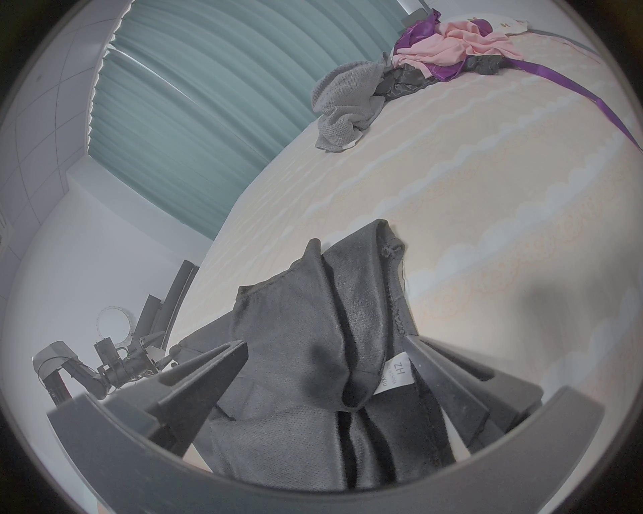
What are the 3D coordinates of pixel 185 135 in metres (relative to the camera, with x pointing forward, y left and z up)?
(1.232, 1.352, 1.212)

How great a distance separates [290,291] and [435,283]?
0.361 ft

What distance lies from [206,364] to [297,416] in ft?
0.243

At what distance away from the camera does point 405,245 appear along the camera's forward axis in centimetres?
11.2

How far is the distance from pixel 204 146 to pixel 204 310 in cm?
180.7

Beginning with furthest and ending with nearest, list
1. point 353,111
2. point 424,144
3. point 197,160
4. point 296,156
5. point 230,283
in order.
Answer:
1. point 197,160
2. point 296,156
3. point 230,283
4. point 353,111
5. point 424,144

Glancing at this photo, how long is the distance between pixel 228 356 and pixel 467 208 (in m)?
0.165

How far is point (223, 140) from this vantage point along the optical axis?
132.7cm

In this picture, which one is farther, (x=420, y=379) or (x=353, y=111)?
(x=353, y=111)

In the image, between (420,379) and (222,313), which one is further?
(222,313)

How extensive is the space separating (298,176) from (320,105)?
15.9 centimetres

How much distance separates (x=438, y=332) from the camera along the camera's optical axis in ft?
0.240

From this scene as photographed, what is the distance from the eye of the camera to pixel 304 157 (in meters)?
0.449

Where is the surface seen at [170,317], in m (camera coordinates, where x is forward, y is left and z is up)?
(1.618, 1.811, -0.732)

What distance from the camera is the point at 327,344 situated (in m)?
0.103

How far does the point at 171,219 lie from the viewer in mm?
1953

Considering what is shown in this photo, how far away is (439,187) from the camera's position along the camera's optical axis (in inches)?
4.42

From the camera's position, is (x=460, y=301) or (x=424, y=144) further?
(x=424, y=144)

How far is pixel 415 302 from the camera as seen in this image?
90 millimetres

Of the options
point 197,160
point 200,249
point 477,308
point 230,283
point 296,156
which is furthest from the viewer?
point 200,249

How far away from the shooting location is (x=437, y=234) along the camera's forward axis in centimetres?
9.9

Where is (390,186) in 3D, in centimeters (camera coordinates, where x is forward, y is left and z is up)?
(15.1, -6.7, 6.6)

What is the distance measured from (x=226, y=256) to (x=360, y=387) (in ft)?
1.640
